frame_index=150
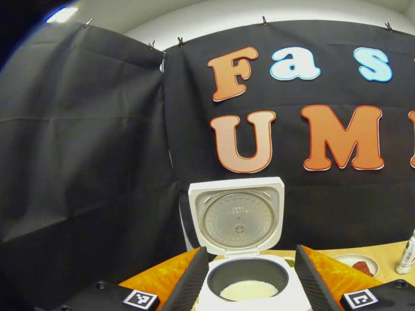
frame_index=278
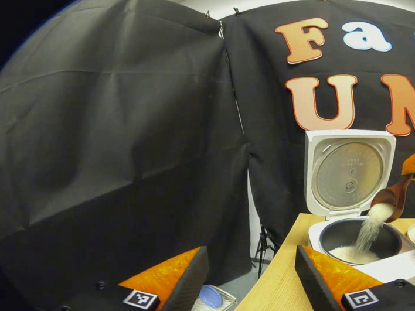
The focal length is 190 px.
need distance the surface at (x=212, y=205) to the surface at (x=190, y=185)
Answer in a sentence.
The Euclidean distance from the surface at (x=212, y=205) to the surface at (x=190, y=185) measures 17.6 centimetres.
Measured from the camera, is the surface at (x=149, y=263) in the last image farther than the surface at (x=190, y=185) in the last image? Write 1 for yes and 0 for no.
0
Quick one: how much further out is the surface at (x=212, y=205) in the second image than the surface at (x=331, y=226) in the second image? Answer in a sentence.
The range offset of the surface at (x=212, y=205) in the second image beyond the surface at (x=331, y=226) in the second image is 44.0 centimetres.
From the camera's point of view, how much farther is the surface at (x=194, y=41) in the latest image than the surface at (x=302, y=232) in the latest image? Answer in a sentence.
The camera's distance to the surface at (x=194, y=41) in the latest image is greater than its distance to the surface at (x=302, y=232) in the latest image by 18.5 centimetres.
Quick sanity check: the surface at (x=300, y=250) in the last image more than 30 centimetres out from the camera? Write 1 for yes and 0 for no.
0
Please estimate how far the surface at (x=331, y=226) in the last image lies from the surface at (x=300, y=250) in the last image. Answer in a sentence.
The segment joining the surface at (x=331, y=226) in the last image and the surface at (x=300, y=250) in the last image has a length of 38.1 centimetres.
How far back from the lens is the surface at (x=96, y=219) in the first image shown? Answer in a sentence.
Along the camera's viewing axis, the surface at (x=96, y=219) in the first image shown is 61.8 centimetres out.
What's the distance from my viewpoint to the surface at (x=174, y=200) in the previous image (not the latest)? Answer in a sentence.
The depth at the surface at (x=174, y=200) in the previous image (not the latest) is 106.1 centimetres.
